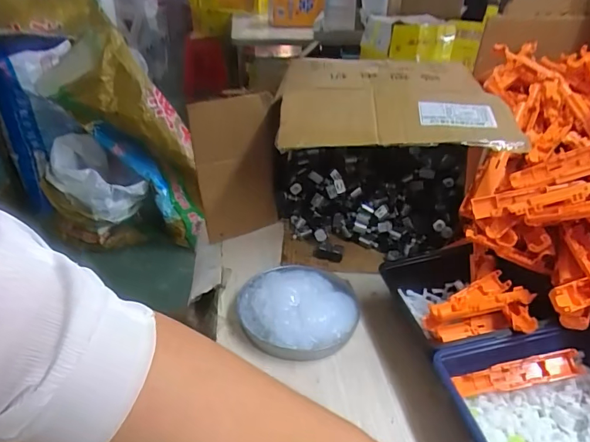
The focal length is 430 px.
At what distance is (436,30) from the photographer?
64.38 inches

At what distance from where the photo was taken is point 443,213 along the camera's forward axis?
0.662 m

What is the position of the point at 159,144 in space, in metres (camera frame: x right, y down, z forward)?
(-0.530, -0.300, 1.697)

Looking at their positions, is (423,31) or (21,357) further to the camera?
(423,31)

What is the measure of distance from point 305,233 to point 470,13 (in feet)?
6.763

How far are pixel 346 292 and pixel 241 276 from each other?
0.473 ft

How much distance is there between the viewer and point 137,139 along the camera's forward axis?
1692 mm

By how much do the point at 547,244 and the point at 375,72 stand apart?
0.337 metres

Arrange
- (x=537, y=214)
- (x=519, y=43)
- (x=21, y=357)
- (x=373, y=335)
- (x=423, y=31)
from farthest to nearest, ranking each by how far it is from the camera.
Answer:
(x=423, y=31) > (x=519, y=43) > (x=373, y=335) > (x=537, y=214) > (x=21, y=357)

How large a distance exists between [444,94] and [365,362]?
36.1cm

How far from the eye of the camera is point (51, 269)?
17.1cm

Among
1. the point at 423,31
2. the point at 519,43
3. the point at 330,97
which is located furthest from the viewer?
the point at 423,31

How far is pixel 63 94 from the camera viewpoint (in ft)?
5.102

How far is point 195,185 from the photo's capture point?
177.9 cm

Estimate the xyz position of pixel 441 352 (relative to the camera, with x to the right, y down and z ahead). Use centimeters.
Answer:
(13.9, 12.5, 41.0)

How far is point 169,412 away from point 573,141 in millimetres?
521

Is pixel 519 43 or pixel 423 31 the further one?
pixel 423 31

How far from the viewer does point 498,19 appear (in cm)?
65.1

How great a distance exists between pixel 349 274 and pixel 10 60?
73.90 inches

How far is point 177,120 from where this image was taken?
5.505ft

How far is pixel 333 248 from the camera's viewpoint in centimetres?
62.4

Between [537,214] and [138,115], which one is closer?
[537,214]

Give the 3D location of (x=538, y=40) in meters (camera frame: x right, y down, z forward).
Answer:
(0.386, -0.287, 0.686)
